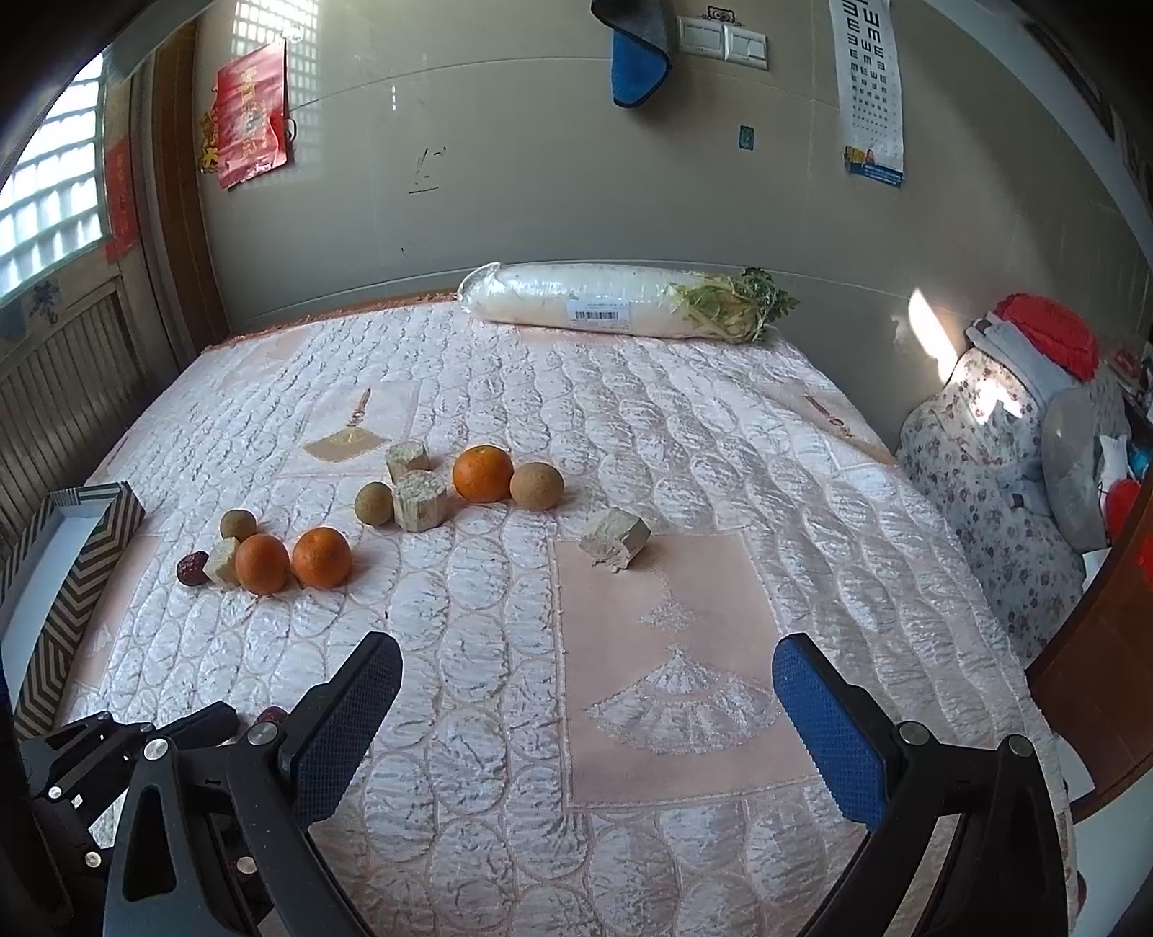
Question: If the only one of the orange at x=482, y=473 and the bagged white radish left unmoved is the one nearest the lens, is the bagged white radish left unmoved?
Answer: no

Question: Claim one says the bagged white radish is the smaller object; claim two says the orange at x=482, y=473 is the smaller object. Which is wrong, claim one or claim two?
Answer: claim one

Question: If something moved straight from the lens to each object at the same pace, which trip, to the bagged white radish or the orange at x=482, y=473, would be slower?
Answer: the bagged white radish

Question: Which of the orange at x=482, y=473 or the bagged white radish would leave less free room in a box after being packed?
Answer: the bagged white radish

